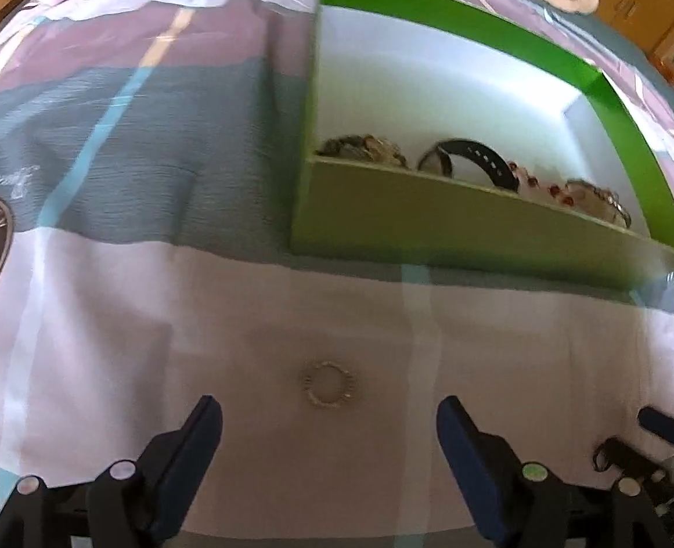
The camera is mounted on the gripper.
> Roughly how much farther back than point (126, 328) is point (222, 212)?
3.3 centimeters
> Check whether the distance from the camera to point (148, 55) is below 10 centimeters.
No
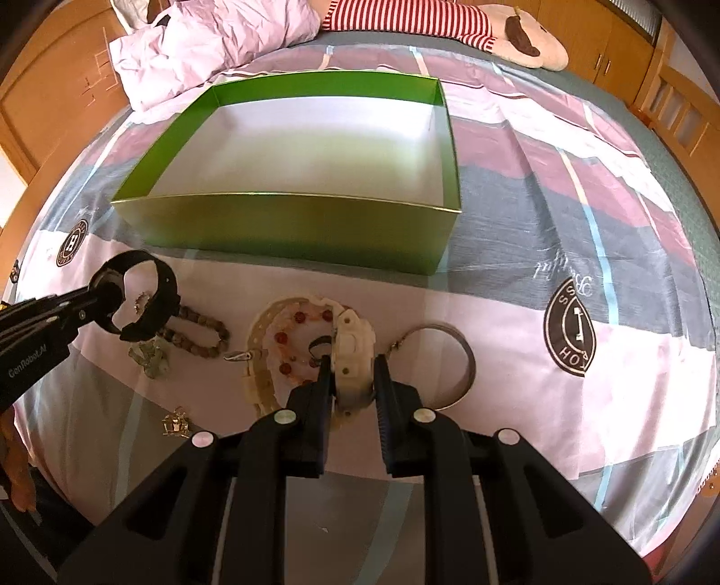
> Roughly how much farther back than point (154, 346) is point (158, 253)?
4.1 centimeters
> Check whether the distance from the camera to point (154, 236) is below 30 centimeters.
Yes
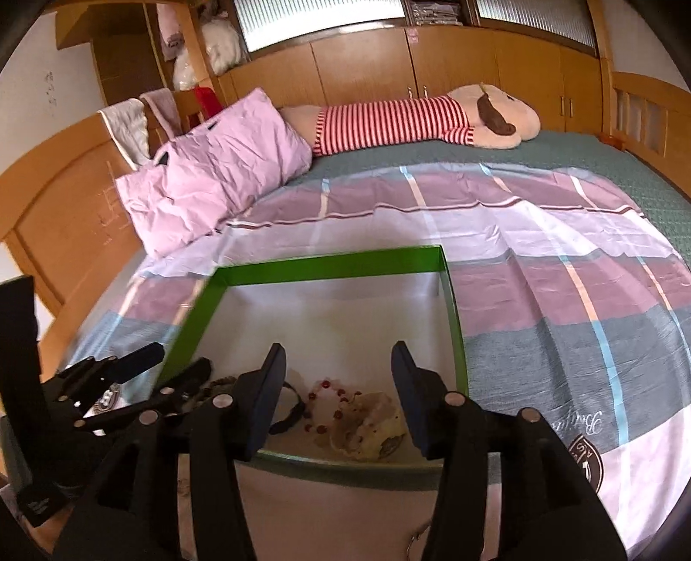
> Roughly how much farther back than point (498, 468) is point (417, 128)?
61.2 centimeters
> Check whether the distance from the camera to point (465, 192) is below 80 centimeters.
Yes
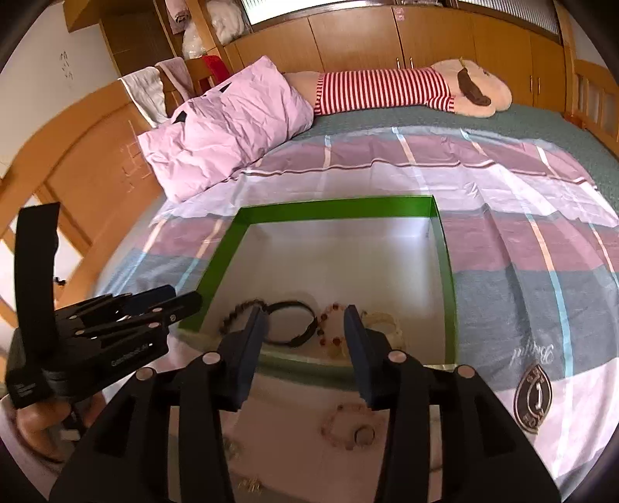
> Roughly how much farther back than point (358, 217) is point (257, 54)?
53.6 centimeters
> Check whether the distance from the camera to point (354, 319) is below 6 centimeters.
No
